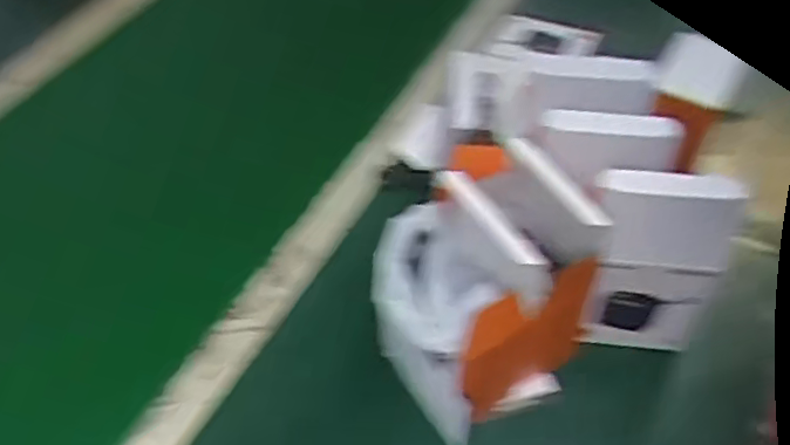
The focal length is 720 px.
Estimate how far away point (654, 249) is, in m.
0.534
